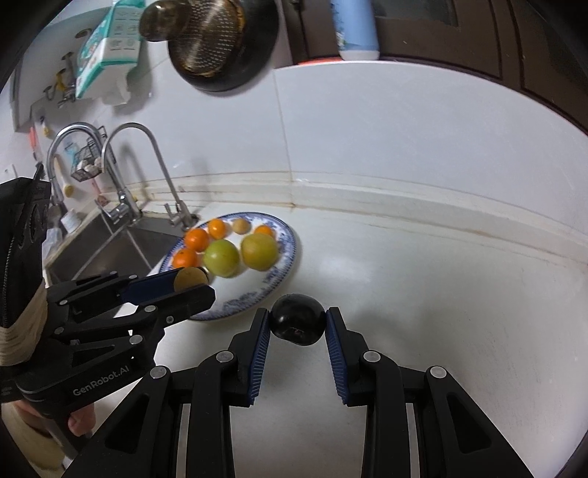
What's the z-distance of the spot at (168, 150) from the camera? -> Around 44.7 cm.
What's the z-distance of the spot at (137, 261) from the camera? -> Around 39.7 cm.
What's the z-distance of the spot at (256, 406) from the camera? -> Around 16.9 cm.
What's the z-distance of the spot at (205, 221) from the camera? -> Around 42.4 cm.
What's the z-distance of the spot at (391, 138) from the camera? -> Around 27.5 cm.
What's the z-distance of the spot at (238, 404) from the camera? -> Around 6.4 cm.
